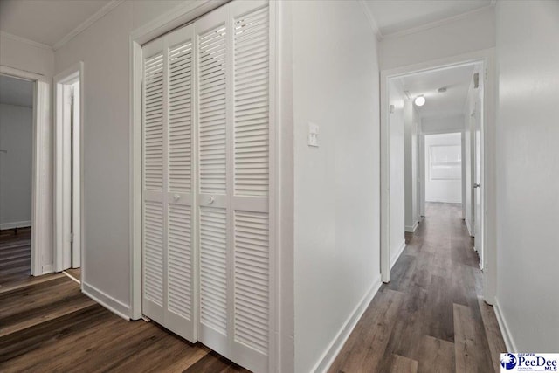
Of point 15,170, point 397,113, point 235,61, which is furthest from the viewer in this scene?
point 15,170

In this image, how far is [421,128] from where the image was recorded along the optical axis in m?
7.25

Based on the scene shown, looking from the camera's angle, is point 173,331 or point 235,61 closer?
point 235,61

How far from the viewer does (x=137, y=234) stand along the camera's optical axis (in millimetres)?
2037

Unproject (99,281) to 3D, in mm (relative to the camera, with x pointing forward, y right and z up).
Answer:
(2395, -1595, -842)

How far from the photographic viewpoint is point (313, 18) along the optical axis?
1462 mm

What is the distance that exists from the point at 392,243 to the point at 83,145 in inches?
139

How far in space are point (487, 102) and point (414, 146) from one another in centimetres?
356

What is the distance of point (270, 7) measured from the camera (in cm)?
127

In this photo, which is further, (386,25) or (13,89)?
(13,89)

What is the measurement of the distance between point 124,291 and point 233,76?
184cm

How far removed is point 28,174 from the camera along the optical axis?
5559 millimetres

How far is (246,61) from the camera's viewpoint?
142cm

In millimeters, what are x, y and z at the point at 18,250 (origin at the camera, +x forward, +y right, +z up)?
(3961, -3813, -932)

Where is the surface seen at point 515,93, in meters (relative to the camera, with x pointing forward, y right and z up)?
(1.62, 1.41, 0.56)

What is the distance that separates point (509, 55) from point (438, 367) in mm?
1996

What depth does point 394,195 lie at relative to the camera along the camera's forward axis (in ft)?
11.7

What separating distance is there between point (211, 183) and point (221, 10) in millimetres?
994

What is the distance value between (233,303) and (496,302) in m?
2.14

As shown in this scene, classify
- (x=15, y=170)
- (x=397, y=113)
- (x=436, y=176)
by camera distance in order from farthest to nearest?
(x=436, y=176)
(x=15, y=170)
(x=397, y=113)

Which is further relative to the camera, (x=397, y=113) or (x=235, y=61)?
(x=397, y=113)

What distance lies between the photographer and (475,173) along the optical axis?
12.5ft

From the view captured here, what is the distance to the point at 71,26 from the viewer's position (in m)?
2.57
